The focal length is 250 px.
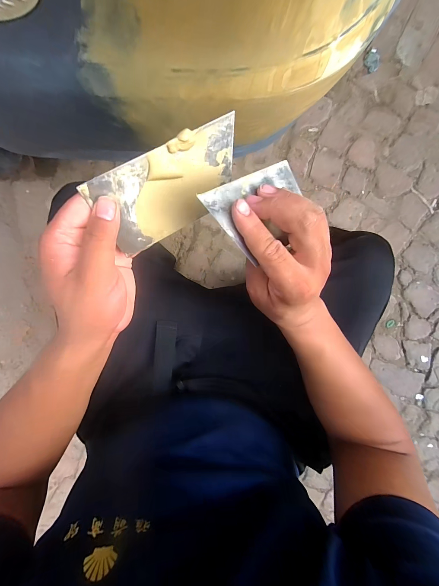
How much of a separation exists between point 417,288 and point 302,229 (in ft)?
3.39

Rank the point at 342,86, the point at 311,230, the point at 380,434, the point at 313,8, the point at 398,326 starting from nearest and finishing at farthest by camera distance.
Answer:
the point at 311,230 < the point at 313,8 < the point at 380,434 < the point at 342,86 < the point at 398,326

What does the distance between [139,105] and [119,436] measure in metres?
0.46

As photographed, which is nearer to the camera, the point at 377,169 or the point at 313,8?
the point at 313,8

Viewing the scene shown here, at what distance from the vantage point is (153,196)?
0.23 metres

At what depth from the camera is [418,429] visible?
1007mm

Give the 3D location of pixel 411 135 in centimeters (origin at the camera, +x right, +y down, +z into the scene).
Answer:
(69.3, -56.7, 90.1)

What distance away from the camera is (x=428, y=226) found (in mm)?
929

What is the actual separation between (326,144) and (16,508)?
1135mm

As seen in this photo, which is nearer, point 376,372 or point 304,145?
point 304,145

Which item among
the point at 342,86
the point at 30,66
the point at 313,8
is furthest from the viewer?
the point at 342,86

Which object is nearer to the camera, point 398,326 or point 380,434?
point 380,434

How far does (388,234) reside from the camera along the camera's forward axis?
933 millimetres

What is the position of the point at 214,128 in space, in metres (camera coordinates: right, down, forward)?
(-0.004, -0.144, 0.219)

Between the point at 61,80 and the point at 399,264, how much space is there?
110.9 cm

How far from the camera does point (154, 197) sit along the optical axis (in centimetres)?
22.9

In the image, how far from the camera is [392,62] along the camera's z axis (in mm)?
858

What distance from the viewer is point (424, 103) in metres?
0.89

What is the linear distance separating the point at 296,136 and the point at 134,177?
86.4 centimetres

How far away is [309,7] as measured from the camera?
220 mm

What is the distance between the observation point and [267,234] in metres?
0.21

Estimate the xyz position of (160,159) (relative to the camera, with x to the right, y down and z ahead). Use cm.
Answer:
(-5.0, -11.3, 21.1)

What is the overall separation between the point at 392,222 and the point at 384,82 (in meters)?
0.48
